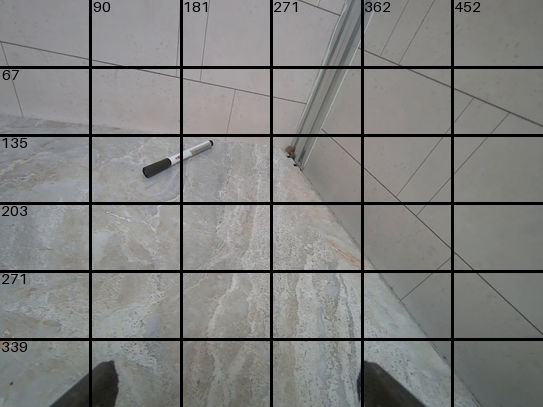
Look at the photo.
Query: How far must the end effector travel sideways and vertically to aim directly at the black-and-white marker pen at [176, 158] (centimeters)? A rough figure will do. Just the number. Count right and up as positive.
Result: (-8, 1)
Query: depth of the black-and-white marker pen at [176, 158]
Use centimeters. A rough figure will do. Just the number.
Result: 34
